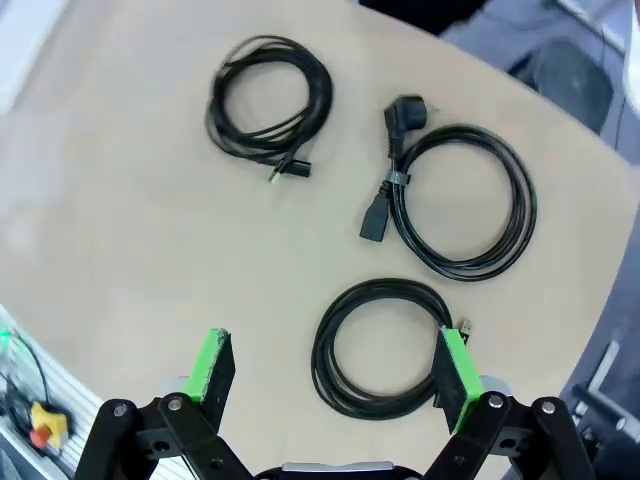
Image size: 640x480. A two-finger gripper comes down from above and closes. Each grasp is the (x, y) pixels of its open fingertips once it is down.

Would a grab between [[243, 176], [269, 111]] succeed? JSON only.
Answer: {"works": true}

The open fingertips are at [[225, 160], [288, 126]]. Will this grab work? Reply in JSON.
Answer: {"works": false, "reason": "slips"}

